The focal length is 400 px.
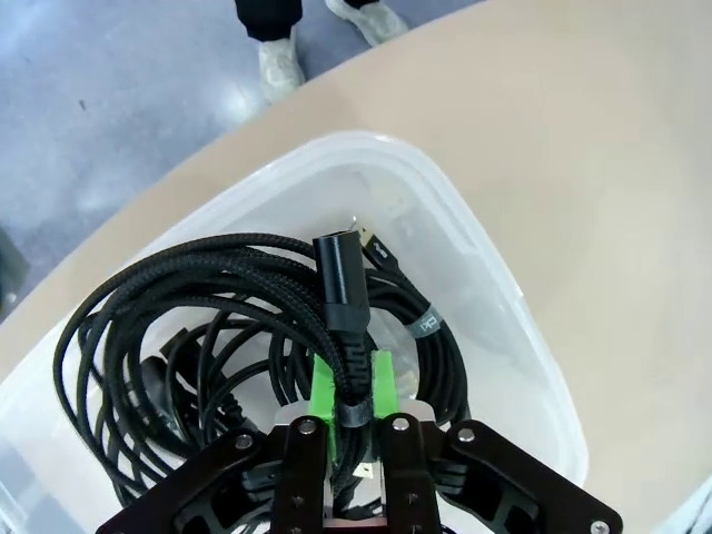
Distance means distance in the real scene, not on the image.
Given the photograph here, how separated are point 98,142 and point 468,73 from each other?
46.65 inches

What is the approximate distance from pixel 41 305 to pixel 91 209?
100.8 cm

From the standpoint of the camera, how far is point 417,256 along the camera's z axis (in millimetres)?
237

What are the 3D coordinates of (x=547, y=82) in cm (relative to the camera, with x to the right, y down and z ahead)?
(13.8, -13.8, 24.5)

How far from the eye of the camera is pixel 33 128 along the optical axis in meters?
0.975

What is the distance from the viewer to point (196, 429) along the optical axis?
0.195 m

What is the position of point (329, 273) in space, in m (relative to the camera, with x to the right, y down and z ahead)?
(-0.008, 0.000, 0.124)

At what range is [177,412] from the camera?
192mm

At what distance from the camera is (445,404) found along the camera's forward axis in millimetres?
216

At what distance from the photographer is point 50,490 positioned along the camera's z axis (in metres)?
0.197

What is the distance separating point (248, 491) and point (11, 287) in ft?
4.977

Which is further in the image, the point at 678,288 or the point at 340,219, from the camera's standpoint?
the point at 678,288

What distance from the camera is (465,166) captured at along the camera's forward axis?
25.0 cm

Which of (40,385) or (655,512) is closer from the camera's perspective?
(40,385)

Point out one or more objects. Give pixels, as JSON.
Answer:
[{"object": "clear bin", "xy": [490, 289]}, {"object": "cables", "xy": [224, 335]}]

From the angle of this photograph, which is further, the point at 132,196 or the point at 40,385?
the point at 132,196

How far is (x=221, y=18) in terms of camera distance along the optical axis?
0.984 m

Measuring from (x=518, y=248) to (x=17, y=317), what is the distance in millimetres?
382
